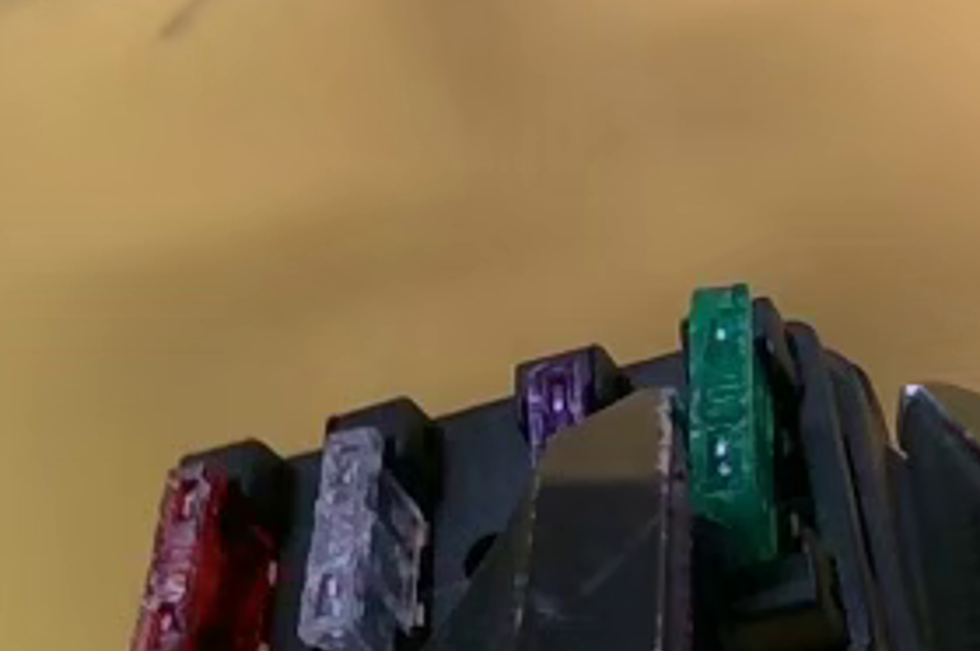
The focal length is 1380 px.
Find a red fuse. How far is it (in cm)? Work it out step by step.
Position in the image: (211, 565)
Endpoints: (151, 568), (271, 593)
Span in the image = sqrt((271 - 151)^2 + (593 - 568)^2) = 123 px
Actual span ≈ 1.0 cm
Depth = focal length * actual span / span in the image = 1380 * 1.0 / 123 = 11.2 cm
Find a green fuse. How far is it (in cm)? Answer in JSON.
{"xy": [733, 432], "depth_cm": 10.5}
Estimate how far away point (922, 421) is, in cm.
10.3
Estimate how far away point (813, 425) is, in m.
0.116
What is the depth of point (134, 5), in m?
0.196
